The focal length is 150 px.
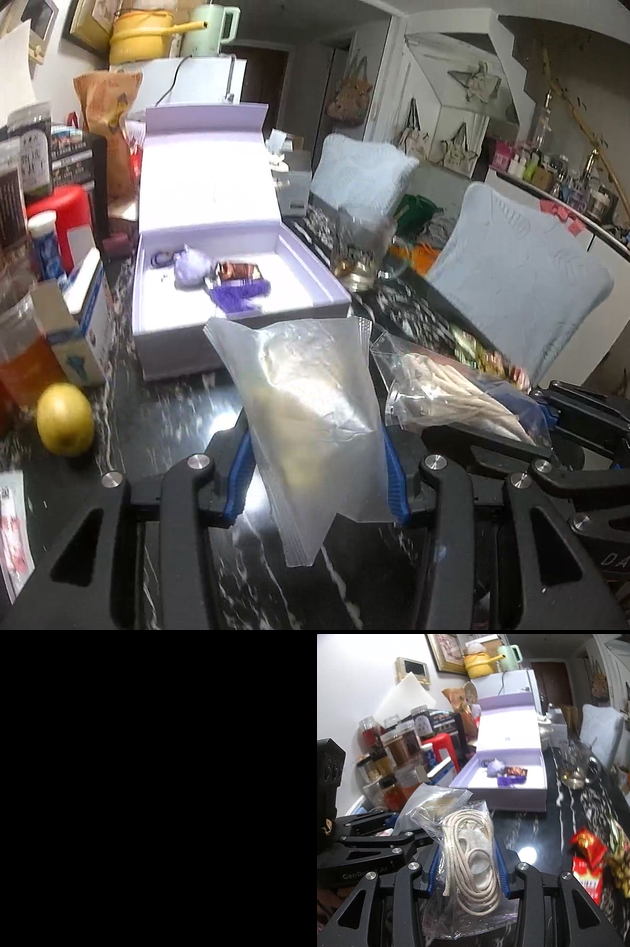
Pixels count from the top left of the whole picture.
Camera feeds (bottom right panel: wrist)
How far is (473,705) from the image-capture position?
0.687 metres

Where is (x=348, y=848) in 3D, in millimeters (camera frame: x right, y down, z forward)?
(-85, 39, 68)

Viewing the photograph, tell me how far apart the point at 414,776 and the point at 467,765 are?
0.520 ft

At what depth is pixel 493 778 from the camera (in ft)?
1.451

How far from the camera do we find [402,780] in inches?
14.36

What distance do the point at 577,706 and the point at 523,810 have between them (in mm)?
3856

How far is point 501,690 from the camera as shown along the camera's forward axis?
94.4cm

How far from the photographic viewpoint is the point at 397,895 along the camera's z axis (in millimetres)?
48

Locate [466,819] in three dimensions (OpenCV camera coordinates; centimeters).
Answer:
(-0.6, 2.4, 12.4)

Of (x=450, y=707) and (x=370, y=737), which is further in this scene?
(x=450, y=707)

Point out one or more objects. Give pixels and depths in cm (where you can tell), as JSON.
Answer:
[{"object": "glass mug", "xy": [574, 769]}, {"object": "small brown packet", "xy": [516, 772], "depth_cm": 43.0}]

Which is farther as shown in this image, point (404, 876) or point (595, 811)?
point (595, 811)

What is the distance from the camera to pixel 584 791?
30.4cm

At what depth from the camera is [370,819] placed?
0.445ft

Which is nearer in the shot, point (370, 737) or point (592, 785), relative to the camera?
point (592, 785)

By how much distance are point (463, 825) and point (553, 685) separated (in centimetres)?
413.1

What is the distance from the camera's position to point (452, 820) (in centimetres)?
12.2

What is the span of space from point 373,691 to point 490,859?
0.654 meters
